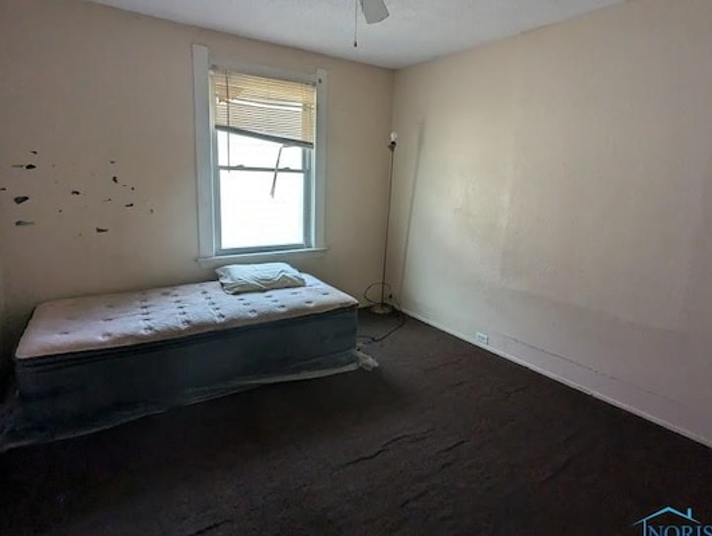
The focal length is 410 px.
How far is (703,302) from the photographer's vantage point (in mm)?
2178

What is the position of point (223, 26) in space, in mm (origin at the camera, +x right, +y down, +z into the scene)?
(-967, -1762, 2881)

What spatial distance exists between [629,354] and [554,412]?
57 cm

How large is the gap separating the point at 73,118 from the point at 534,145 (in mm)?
3131

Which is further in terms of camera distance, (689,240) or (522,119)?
(522,119)

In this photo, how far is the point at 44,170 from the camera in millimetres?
2598

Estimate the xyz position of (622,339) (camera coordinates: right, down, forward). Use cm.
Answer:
(163, 43, 253)

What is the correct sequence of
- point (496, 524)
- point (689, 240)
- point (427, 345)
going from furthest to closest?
point (427, 345)
point (689, 240)
point (496, 524)

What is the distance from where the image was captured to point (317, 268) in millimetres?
3934

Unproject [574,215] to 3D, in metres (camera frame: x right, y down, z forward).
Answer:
(1.44, -0.35, 2.69)

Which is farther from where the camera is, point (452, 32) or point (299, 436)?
point (452, 32)

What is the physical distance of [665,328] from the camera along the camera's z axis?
91.8 inches

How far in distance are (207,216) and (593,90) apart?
9.34ft

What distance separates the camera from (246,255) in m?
3.51

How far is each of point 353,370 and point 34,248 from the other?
2.28 meters

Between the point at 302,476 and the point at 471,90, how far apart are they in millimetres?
2996

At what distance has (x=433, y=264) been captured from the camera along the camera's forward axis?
3.83 metres

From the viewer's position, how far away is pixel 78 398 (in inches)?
86.1

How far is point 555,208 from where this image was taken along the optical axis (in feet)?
9.15

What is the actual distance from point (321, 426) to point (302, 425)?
108mm

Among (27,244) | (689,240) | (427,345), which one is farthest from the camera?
(427,345)

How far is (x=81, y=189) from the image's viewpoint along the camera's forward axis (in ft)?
8.97

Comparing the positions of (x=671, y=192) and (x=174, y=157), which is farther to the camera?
(x=174, y=157)
